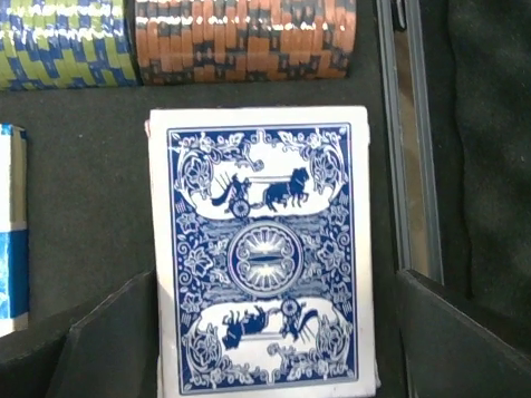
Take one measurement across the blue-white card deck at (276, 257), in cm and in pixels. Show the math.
Actual size: about 6.5 cm
Endpoints: (157, 262), (370, 254)
Size in the image = sqrt((370 - 157)^2 + (262 - 254)^2) = 213 px
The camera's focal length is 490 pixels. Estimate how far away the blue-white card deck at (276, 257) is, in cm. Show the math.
Distance = focal length * actual size / size in the image = 490 * 6.5 / 213 = 15.0 cm
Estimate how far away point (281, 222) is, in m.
0.15
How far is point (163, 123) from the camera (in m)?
0.14
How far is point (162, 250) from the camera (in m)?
0.14
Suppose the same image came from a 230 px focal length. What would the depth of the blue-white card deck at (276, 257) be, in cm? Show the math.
Distance = focal length * actual size / size in the image = 230 * 6.5 / 213 = 7.0 cm
